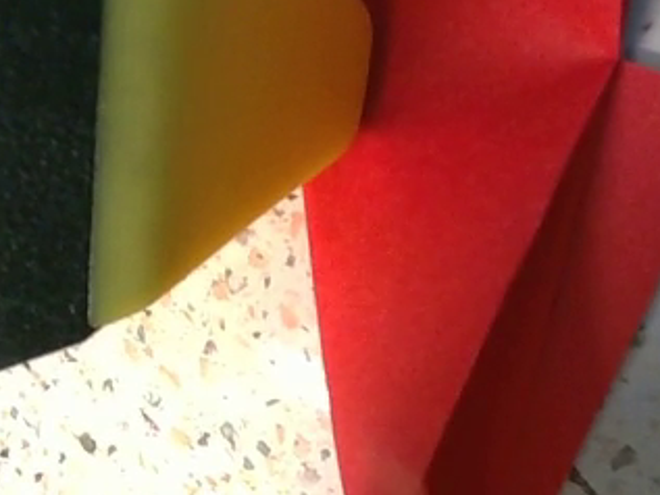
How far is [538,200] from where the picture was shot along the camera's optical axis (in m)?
0.08

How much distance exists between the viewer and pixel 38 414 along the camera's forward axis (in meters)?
0.13

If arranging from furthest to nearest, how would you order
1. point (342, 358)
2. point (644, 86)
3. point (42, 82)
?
point (342, 358)
point (644, 86)
point (42, 82)

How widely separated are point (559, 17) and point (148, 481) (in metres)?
0.09

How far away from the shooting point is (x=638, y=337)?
3.13 inches

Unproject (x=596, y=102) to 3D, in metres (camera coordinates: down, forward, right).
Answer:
(-0.013, 0.077, 0.025)

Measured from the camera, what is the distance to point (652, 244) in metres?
0.08

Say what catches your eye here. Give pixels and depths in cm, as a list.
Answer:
- paper [488,192]: 8.3 cm

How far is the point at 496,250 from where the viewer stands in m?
0.08

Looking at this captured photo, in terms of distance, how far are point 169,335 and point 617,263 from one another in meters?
0.06

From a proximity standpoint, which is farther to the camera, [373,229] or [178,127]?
[373,229]

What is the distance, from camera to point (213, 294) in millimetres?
108

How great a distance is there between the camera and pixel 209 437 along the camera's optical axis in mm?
112

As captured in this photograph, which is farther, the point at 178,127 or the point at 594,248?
the point at 594,248

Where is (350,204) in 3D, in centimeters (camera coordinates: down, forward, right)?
(-0.5, 9.2, 0.2)

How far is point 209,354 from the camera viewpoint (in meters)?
0.11

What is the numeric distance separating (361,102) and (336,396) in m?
0.04

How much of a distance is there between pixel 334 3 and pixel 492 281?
31 mm
